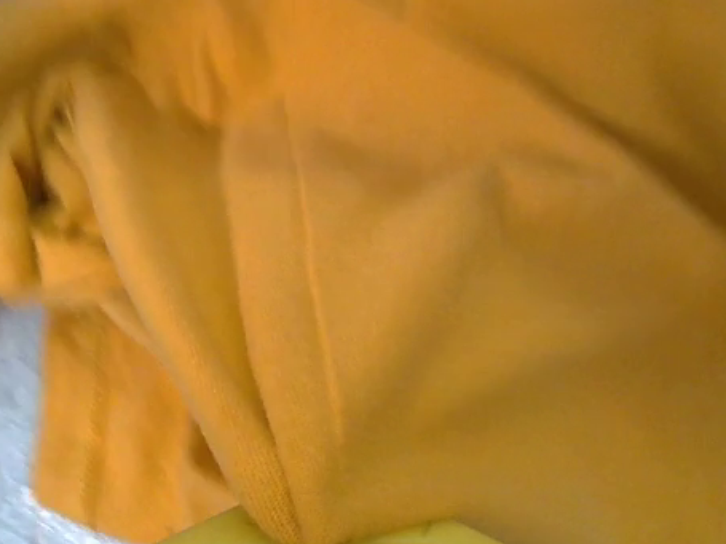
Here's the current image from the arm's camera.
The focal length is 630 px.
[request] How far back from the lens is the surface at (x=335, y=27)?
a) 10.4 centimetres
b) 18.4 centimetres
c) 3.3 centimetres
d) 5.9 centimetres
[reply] b
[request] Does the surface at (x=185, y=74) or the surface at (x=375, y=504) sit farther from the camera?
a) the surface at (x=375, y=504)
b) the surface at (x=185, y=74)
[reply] b
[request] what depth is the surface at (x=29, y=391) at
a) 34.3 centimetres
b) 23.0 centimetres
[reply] b
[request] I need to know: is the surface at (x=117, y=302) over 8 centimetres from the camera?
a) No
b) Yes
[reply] b
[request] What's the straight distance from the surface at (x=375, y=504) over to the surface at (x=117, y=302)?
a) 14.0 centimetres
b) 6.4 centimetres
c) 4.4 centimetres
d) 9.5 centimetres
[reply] a
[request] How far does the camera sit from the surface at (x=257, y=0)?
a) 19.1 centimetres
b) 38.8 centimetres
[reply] a
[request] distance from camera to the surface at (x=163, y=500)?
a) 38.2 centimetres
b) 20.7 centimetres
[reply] b
